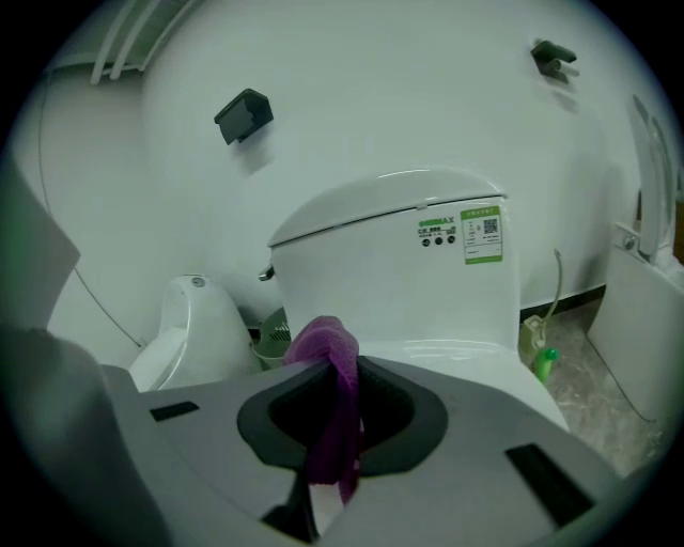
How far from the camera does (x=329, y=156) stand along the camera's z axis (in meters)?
0.446

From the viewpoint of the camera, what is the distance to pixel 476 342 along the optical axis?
0.201 metres

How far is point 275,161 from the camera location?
0.487 meters

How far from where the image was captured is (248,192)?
564mm

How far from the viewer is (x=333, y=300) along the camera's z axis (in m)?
0.255

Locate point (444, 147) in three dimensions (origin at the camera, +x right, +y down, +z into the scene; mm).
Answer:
(291, -371, 355)

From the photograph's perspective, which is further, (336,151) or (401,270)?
(336,151)

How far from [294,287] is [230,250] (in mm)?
693

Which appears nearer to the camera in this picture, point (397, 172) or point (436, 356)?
point (397, 172)

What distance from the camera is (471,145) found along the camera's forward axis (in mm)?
326

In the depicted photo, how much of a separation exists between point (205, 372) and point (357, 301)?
23.55 inches

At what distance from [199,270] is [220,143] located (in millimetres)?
807

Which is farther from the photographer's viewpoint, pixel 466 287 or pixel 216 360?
pixel 216 360

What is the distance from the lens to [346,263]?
0.233 meters

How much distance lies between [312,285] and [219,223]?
0.753m

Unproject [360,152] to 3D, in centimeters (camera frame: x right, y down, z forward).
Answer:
(5.0, -37.3, 42.1)

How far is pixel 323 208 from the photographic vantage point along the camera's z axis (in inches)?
8.45

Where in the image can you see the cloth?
[347,415]
